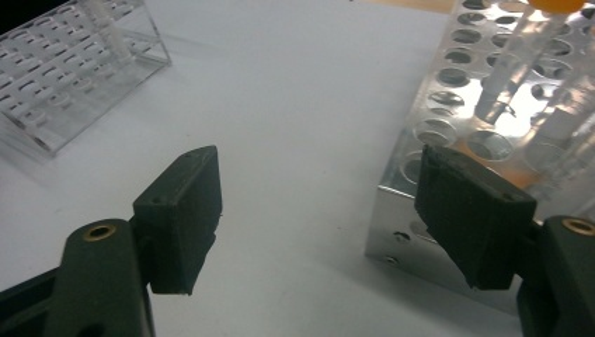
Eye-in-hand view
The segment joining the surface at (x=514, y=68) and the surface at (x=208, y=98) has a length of 24.6 centimetres.
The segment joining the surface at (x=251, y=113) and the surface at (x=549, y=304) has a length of 24.8 centimetres.
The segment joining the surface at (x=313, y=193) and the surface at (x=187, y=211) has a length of 14.9 centimetres.
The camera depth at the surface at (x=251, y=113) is 27.9 centimetres.
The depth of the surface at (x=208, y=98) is 29.9 centimetres.
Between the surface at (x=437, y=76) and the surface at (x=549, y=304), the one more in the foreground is the surface at (x=549, y=304).
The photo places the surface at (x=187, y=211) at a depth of 7.5 centimetres.
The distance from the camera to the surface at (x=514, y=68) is 14.2 centimetres.
